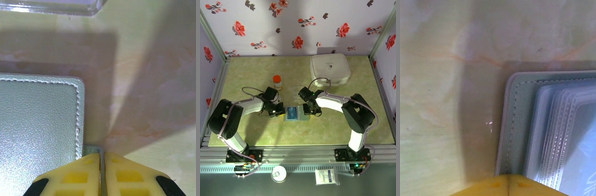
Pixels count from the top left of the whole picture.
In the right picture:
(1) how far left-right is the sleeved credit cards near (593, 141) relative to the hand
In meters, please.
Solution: 0.042 meters to the right
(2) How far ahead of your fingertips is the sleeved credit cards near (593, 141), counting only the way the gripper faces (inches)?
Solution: 0.4 inches
